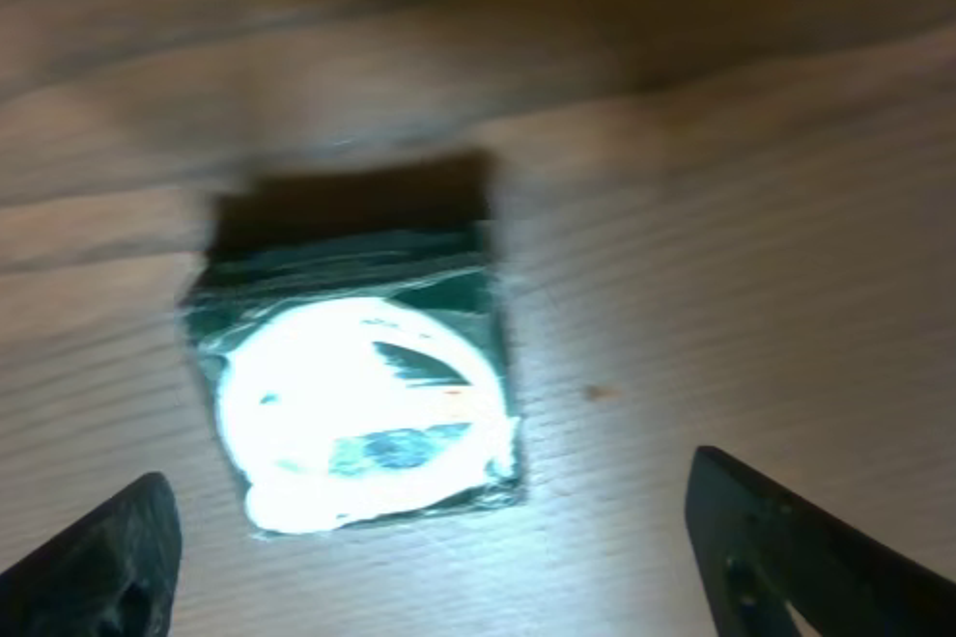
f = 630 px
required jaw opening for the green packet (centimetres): 5.7
